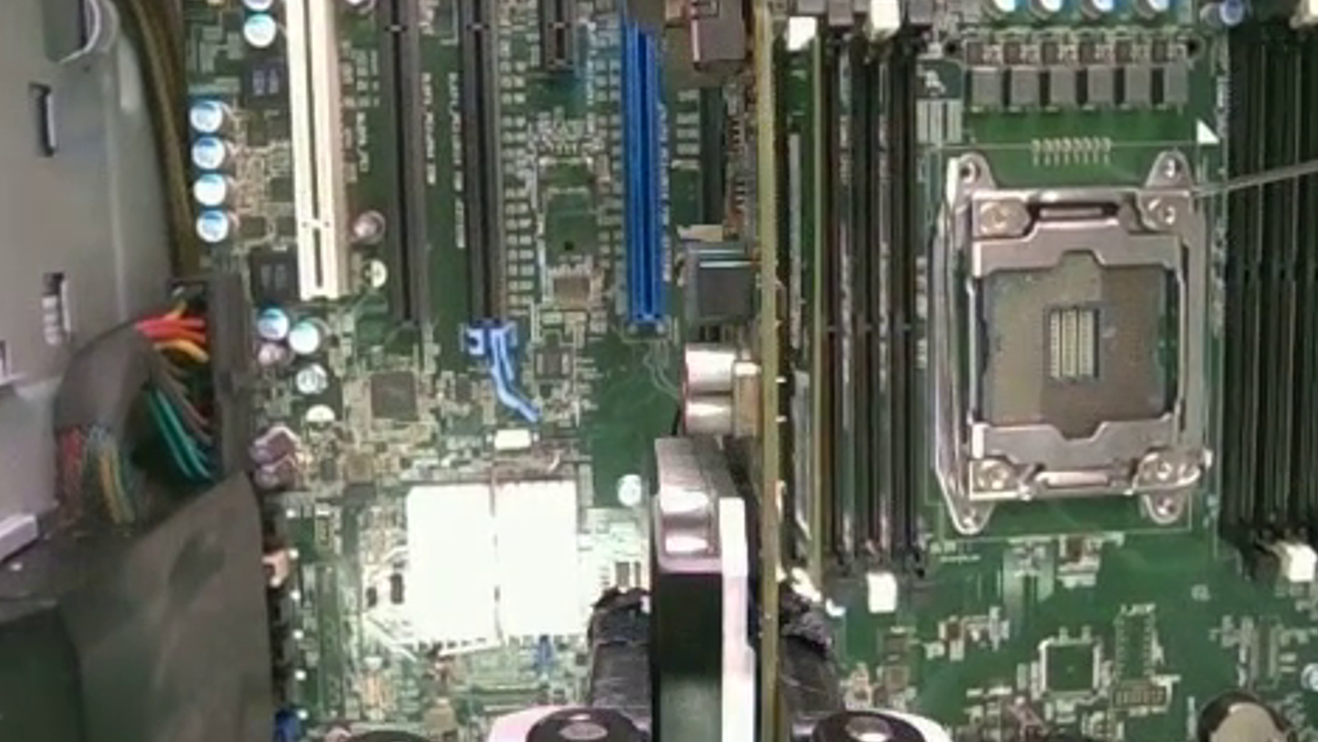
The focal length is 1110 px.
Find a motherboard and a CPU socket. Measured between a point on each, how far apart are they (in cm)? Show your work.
Motherboard: pixel (1063, 9), depth: about 29.2 cm
CPU socket: pixel (1069, 293), depth: about 29.7 cm
Difference across the image: about 7.5 cm
Depth difference = 29.7 - 29.2 = 0.5 cm
Straight-line distance = sqrt(difference across the image^2 + depth difference^2) = sqrt(7.5^2 + 0.5^2) = 7.5 cm
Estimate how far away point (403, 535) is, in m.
0.294
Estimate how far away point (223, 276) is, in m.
0.272
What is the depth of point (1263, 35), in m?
0.284
